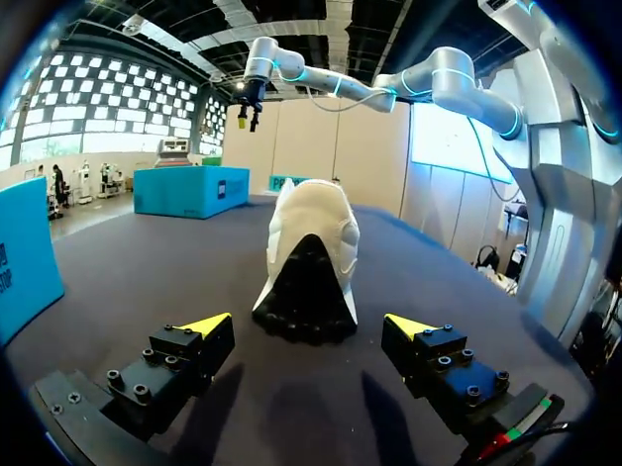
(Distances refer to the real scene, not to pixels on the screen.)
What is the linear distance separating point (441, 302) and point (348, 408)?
0.634 feet

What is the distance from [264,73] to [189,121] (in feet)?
23.732

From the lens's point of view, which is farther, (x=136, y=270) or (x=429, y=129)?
(x=429, y=129)

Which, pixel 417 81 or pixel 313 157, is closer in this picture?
pixel 417 81

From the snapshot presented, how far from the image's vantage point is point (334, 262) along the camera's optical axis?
15.0cm

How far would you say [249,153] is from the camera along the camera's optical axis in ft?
8.401

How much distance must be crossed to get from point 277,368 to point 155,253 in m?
0.273

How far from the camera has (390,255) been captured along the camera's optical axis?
38.1 cm

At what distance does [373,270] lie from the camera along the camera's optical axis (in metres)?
0.308

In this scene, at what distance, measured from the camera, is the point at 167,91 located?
4311 mm

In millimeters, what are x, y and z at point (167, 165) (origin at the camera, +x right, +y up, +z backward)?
(-2497, 1198, -2907)

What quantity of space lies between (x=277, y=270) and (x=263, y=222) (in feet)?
1.300

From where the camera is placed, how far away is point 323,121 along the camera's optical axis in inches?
86.58

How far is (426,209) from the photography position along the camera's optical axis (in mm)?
2115

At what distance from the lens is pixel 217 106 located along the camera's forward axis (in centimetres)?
589.9

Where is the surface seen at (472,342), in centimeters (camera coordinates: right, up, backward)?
(16.4, -10.9, -14.2)

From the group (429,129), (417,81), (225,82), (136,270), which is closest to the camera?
(136,270)
